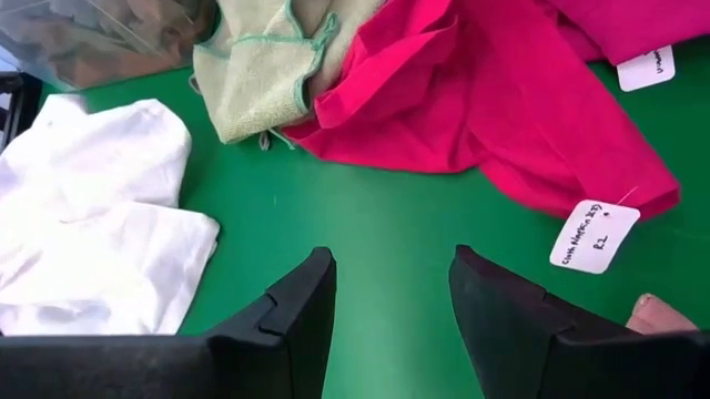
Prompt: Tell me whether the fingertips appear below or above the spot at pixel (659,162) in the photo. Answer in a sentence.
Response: In the photo, the fingertips are below the spot at pixel (659,162).

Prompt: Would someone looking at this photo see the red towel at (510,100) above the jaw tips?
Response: Yes.

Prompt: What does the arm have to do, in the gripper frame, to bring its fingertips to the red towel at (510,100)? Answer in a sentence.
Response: Shift 9.8 cm to the right, 3.8 cm up and 16.7 cm forward.

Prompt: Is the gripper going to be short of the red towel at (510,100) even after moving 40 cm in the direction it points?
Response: no

